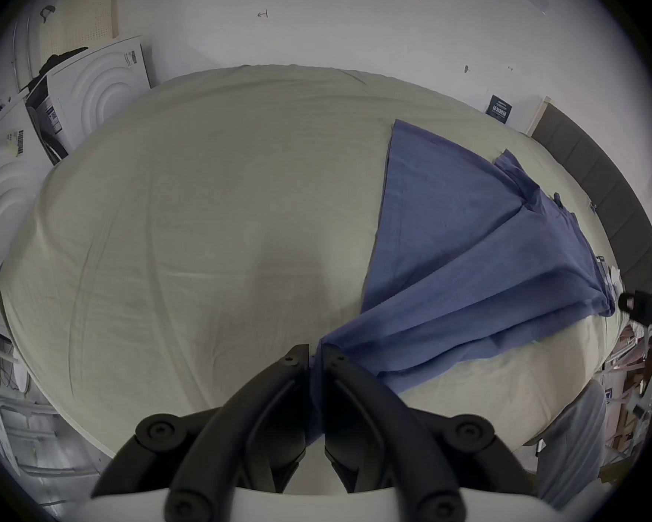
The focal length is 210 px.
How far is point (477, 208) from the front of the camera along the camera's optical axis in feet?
0.678

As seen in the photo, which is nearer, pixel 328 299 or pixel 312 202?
pixel 328 299

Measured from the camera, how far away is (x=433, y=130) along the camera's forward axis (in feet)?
1.042

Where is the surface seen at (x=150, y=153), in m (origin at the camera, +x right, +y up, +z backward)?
(-0.261, 0.161, -0.213)

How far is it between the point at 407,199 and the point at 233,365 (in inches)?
8.22

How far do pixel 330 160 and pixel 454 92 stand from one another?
44.29 inches

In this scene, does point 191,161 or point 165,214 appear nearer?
point 165,214

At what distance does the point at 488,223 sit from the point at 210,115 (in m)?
0.447

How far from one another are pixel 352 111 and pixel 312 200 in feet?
0.809

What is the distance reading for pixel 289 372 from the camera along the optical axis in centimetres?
7.9

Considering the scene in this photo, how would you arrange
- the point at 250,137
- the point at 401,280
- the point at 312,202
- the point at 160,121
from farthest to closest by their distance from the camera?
the point at 160,121 > the point at 250,137 > the point at 312,202 > the point at 401,280

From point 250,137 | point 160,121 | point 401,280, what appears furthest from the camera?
point 160,121

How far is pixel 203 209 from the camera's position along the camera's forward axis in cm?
17.0

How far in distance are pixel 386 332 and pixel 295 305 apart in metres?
0.063

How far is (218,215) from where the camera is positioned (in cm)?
16.8

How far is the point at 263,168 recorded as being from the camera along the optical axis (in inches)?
8.01

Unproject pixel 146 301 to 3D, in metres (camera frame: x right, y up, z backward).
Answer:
(-0.139, -0.033, -0.123)

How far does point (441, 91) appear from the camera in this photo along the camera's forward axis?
732 millimetres

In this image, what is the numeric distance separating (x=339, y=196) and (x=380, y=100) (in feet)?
1.181

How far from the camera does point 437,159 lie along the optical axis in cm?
23.8

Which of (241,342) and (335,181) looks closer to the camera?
(241,342)

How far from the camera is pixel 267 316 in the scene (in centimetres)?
13.3

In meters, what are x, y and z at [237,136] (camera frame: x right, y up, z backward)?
(-0.118, 0.167, -0.234)
